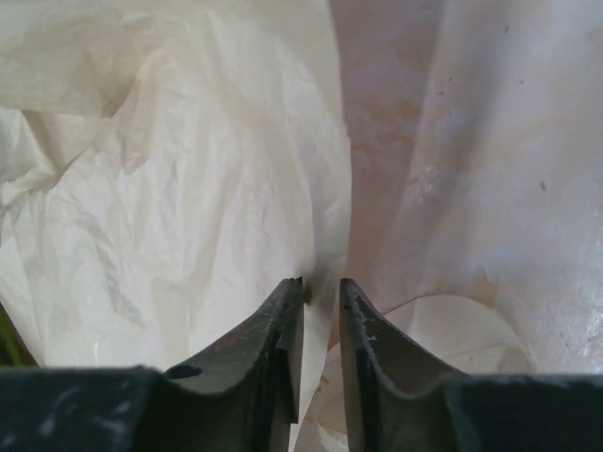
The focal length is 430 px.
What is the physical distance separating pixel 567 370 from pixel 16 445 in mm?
169

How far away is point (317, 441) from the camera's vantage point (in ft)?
0.663

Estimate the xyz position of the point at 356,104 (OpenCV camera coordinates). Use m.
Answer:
(0.022, -0.047, 0.167)

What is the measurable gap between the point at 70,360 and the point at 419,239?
0.178 meters

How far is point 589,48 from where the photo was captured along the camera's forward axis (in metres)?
0.130

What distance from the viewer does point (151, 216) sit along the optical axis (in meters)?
0.185

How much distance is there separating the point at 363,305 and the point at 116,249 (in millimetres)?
127

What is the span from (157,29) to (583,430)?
0.177m

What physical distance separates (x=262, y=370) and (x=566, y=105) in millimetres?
129

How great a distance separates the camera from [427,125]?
15.6 cm

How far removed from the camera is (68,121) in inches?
8.97

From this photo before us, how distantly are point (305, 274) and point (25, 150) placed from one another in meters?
0.191

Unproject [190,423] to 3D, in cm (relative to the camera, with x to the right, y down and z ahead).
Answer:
(-1.0, 1.8, 3.9)

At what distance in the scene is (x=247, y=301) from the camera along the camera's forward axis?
0.173m

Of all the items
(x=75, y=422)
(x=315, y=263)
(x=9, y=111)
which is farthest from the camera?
(x=9, y=111)

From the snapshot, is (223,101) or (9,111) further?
(9,111)

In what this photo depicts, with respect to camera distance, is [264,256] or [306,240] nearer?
[306,240]

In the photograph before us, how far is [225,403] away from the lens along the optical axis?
4.2 cm

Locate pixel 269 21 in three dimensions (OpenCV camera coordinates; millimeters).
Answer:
(-9, -60, 126)

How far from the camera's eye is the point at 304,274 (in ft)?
0.487

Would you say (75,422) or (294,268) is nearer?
(75,422)

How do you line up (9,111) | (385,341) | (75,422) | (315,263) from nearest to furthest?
(75,422) < (385,341) < (315,263) < (9,111)

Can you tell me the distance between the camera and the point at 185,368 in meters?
0.075
